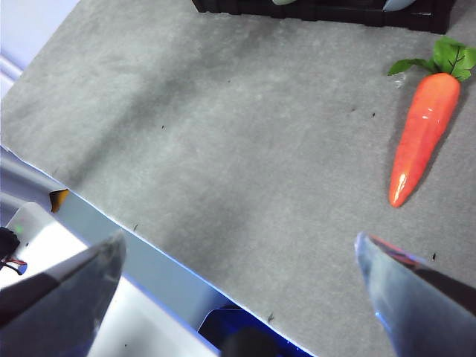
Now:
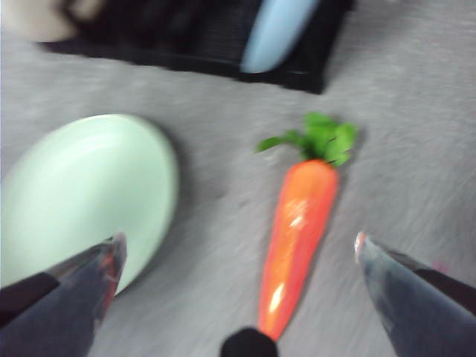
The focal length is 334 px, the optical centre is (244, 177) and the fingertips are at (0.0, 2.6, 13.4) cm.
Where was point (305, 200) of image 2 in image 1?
[433, 102]
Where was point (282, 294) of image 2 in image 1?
[409, 171]
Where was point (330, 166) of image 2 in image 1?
[456, 80]
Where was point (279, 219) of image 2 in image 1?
[409, 116]
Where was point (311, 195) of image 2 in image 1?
[439, 99]
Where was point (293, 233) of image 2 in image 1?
[421, 127]
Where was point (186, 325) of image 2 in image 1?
[326, 193]
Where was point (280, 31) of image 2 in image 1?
out of view
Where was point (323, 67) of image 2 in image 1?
[451, 8]
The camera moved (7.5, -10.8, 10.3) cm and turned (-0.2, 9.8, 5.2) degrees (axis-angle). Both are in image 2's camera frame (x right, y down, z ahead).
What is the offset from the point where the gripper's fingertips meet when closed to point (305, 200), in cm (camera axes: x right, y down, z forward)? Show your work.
In image 1: (433, 102)
Lens distortion: small
Corrected for the turn = (433, 102) rotated by (0.2, -9.8, -5.2) degrees = (357, 93)
Parallax in y = 93 - 200 = -107 px
Pixels from centre = 93 - 177 = -84 px
Depth = (focal length * move down - pixels from centre * move ahead) / parallax = (334 * (-10.8) - (-84) * 10.3) / (-107) = (-3607.2 - (-865.2)) / (-107) = -2742 / (-107) = 25.6 cm
Right of the camera = (x - centre x) * depth / focal length = (305 - 244) * 25.6 / 334 = 4.7 cm
Down from the camera = (y - centre y) * depth / focal length = (200 - 177) * 25.6 / 334 = 1.8 cm
From the fingertips = (right, down, depth) - fingertips = (4.7, 1.8, 25.6) - (0.0, 2.6, 13.4) = (4.7, -0.8, 12.2) cm
Between the fingers? no
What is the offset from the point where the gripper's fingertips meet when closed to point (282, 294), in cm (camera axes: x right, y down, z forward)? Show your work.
In image 1: (409, 171)
Lens distortion: small
Corrected for the turn = (409, 171) rotated by (0.2, -9.8, -5.2) degrees = (342, 159)
Parallax in y = 159 - 294 = -135 px
Pixels from centre = 159 - 177 = -18 px
Depth = (focal length * move down - pixels from centre * move ahead) / parallax = (334 * (-10.8) - (-18) * 10.3) / (-135) = (-3607.2 - (-185.4)) / (-135) = -3421.8 / (-135) = 25.3 cm
Right of the camera = (x - centre x) * depth / focal length = (282 - 244) * 25.3 / 334 = 2.9 cm
Down from the camera = (y - centre y) * depth / focal length = (294 - 177) * 25.3 / 334 = 8.9 cm
From the fingertips = (right, down, depth) - fingertips = (2.9, 8.9, 25.3) - (0.0, 2.6, 13.4) = (2.9, 6.3, 11.9) cm
Between the fingers? no
